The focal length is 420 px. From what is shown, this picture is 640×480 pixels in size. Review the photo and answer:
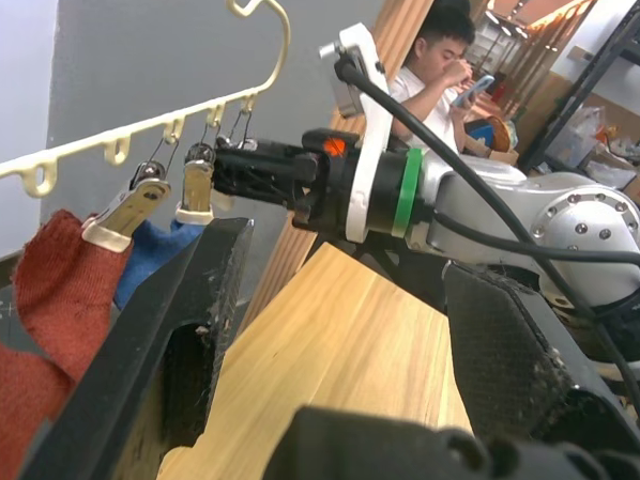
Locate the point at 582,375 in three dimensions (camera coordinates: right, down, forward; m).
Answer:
(0.039, 0.020, 0.063)

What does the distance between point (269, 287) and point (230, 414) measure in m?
0.32

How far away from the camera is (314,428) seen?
0.04 meters

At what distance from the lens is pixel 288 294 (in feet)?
1.98

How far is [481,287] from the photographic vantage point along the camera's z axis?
0.09 metres

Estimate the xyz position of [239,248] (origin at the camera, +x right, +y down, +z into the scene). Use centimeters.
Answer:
(-1.6, 0.2, 8.2)

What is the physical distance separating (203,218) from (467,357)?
0.565ft

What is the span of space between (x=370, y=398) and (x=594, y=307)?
0.30 meters

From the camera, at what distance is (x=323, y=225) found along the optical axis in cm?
23.9

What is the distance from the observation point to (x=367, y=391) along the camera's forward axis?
0.48 m

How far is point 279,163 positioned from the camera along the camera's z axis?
0.728 feet

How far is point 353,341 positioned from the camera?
0.55m

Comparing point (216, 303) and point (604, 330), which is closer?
point (216, 303)

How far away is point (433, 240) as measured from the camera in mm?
236

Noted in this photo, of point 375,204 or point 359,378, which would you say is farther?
point 359,378

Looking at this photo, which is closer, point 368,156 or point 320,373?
point 368,156

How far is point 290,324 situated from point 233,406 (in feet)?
0.47
